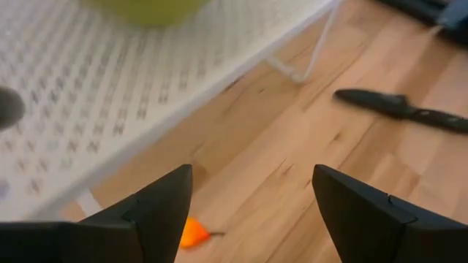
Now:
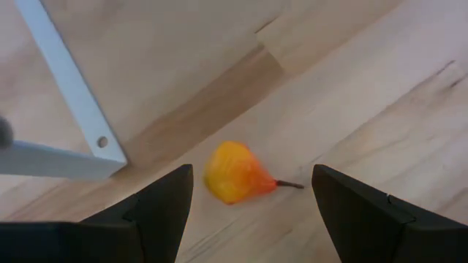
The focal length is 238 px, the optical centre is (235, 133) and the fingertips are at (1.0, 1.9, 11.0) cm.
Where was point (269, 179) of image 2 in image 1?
[206, 232]
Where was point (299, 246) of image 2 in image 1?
out of view
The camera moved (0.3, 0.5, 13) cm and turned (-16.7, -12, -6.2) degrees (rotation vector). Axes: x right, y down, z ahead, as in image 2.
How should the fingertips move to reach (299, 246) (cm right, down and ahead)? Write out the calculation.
Same point in image 1: out of view, so can't triangulate
Depth by eye ≈ 11.8 cm
Right of the camera = (x − centre x) × depth ÷ focal length = (299 − 235) × 11.8 ÷ 238 = 3.2 cm
Down from the camera = (y − centre y) × depth ÷ focal length = (246 − 133) × 11.8 ÷ 238 = 5.6 cm
From the fingertips = (right, down, depth) − fingertips = (3.2, 5.6, 11.8) − (1.0, 1.9, 11.0) = (2.2, 3.7, 0.8) cm
Would closing now pinch that exact spot? no
